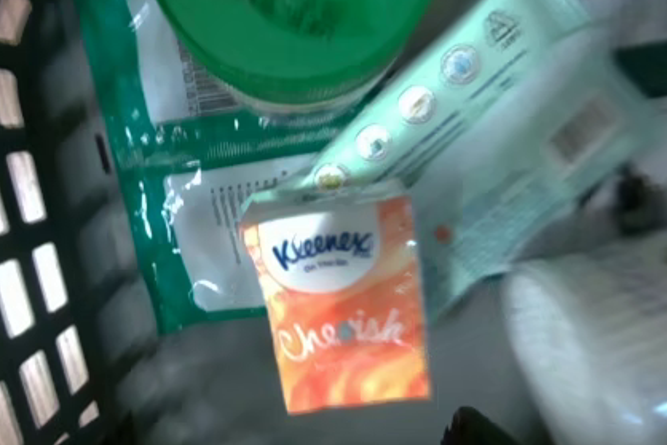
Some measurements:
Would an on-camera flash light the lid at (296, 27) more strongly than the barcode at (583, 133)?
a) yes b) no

a

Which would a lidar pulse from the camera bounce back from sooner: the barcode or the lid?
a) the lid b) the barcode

a

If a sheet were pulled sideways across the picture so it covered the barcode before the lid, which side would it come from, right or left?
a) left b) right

b

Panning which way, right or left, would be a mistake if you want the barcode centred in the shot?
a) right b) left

b

